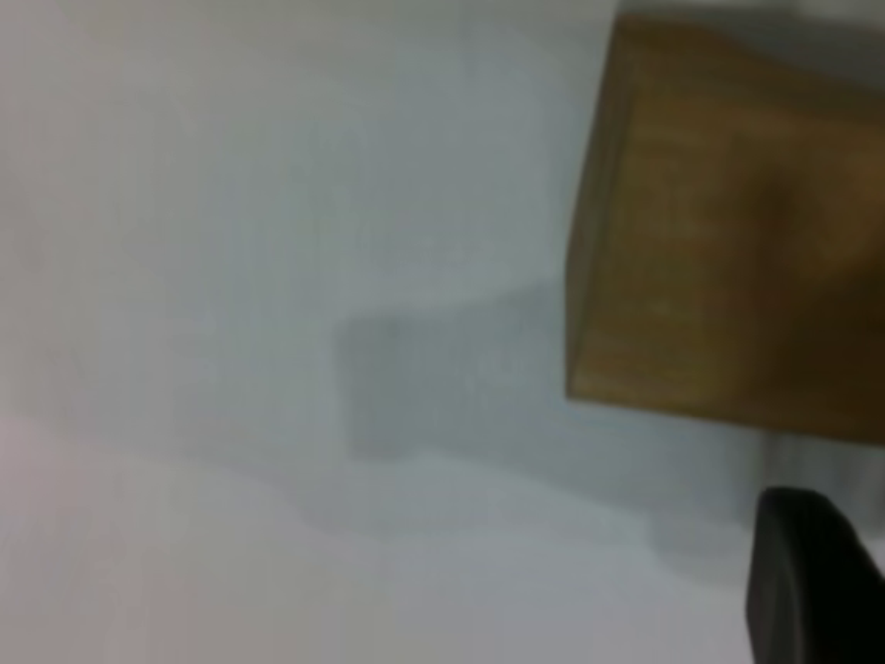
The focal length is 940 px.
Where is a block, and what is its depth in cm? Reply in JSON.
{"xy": [771, 232], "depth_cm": 10.0}
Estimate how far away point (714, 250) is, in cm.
10.1
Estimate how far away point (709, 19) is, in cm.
11.8
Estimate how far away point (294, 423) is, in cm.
15.7
